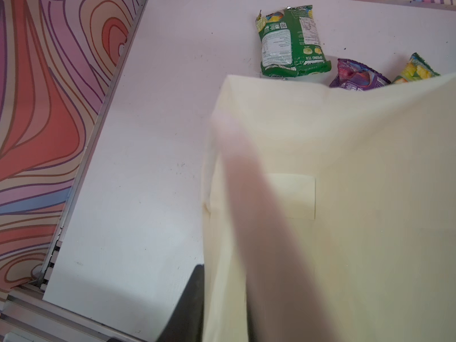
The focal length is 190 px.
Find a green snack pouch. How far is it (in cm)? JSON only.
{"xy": [293, 56], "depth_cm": 36.7}
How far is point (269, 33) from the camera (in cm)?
37.2
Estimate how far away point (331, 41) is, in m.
0.399
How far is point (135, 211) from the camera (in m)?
0.366
